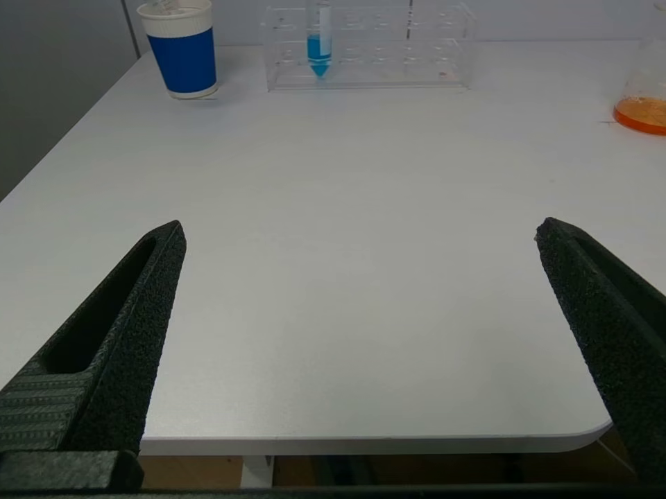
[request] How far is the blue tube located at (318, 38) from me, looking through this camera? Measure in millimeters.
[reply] Approximately 515 mm
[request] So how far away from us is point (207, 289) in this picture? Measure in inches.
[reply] Approximately 11.6 in
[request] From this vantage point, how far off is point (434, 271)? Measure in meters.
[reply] Approximately 0.301 m
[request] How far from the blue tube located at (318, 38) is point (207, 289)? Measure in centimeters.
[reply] Approximately 35.6 cm
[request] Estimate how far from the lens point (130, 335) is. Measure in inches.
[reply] Approximately 3.4 in
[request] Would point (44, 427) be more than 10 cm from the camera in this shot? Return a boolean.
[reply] False
